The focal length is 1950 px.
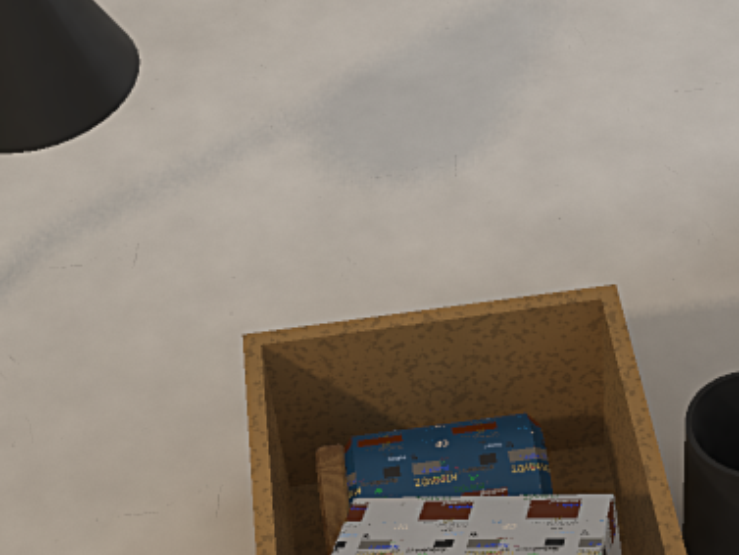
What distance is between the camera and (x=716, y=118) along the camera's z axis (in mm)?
1304

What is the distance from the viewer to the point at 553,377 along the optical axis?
1063 millimetres

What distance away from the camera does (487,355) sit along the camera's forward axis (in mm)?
1047

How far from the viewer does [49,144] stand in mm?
994

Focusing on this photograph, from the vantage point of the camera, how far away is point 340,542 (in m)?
0.908

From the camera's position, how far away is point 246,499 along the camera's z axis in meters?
1.107

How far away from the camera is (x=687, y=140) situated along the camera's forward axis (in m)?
1.292

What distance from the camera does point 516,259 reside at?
122.6 cm

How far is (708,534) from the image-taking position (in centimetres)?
98.9
